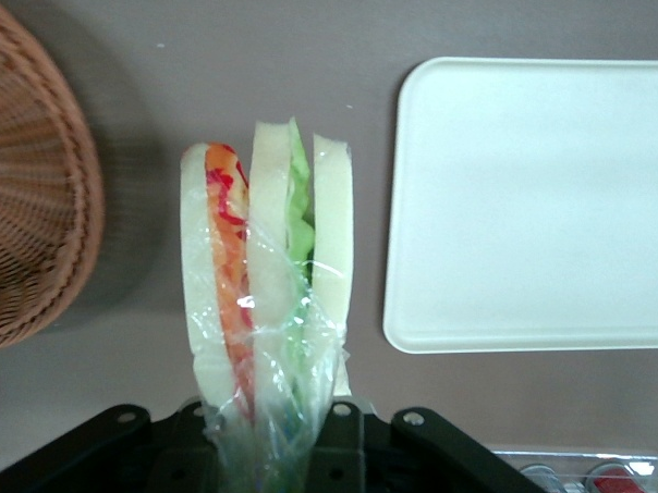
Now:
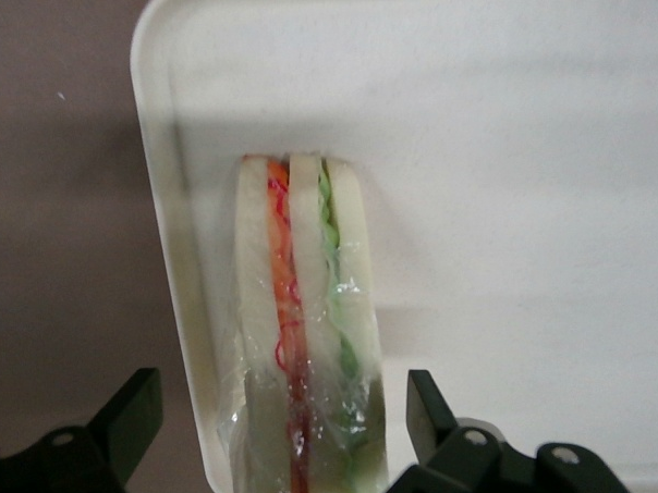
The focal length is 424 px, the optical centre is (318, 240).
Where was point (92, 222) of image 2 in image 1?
hidden
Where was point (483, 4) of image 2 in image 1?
[564, 78]
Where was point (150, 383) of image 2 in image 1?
on the gripper
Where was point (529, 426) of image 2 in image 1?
[560, 303]
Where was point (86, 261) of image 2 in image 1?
hidden
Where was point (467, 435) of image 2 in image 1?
on the gripper
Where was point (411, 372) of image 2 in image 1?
on the gripper
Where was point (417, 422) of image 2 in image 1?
on the gripper
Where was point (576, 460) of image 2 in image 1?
on the gripper
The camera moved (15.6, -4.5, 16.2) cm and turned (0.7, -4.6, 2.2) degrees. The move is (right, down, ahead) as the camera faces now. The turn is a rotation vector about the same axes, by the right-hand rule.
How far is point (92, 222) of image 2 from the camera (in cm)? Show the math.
Same point in image 1: hidden, so can't triangulate
Estimated depth ≈ 19.5 cm
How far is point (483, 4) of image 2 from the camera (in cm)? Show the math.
Same point in image 1: (564, 78)
Lens distortion: small
Corrected for the turn = (564, 78) rotated by (-0.7, 4.6, -2.2) degrees = (604, 65)
Parallax in x = 604 − 483 = 121 px
Pixels from centre = 604 − 318 = 286 px
Depth = (focal length × move right − pixels from centre × move ahead) ÷ parallax = (424 × 15.6 − 286 × 16.2) ÷ 121 = (6614.4 − 4633.2) ÷ 121 = 1981.2 ÷ 121 = 16.4 cm
